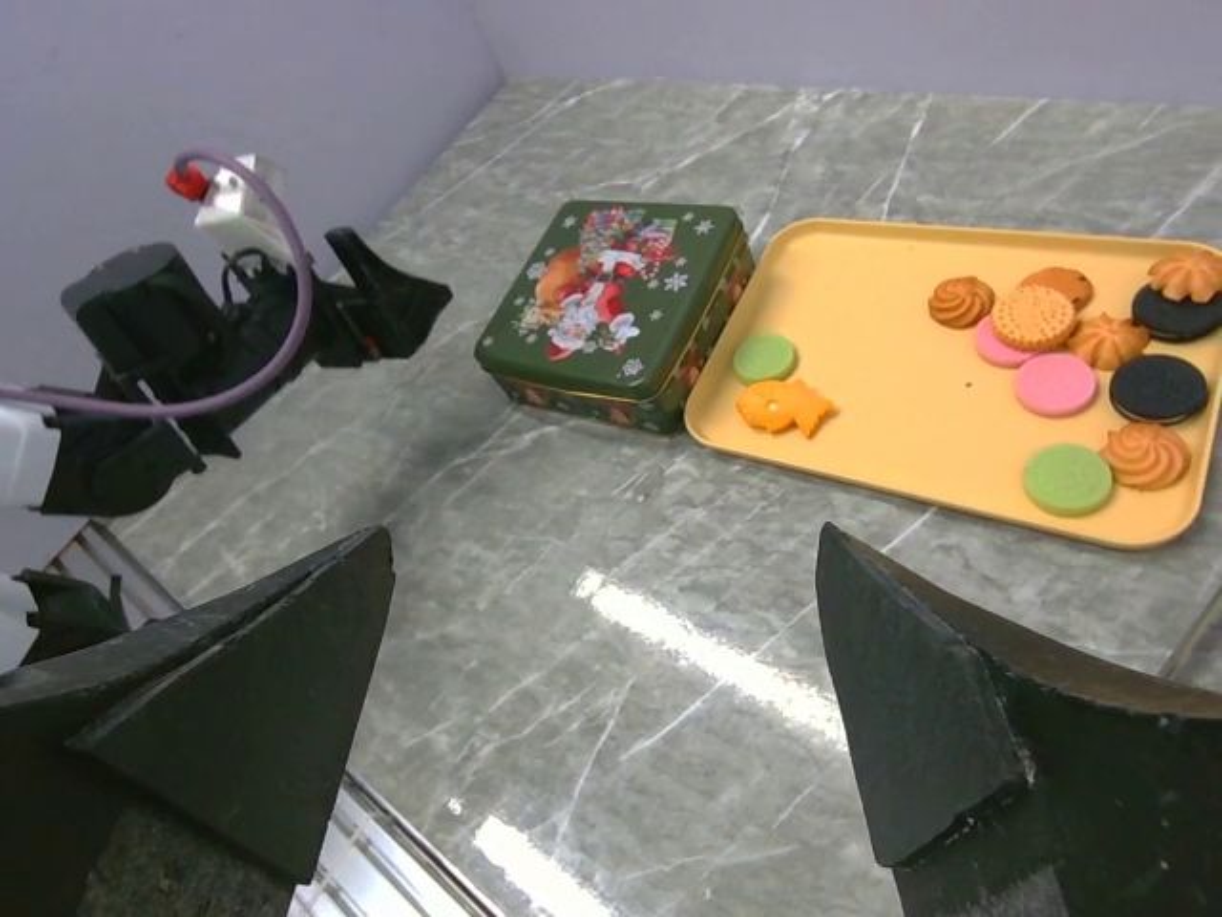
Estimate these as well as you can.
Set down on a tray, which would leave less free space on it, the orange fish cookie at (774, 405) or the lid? the lid
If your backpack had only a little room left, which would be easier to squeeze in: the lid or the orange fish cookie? the orange fish cookie
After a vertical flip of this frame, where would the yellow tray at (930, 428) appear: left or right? right
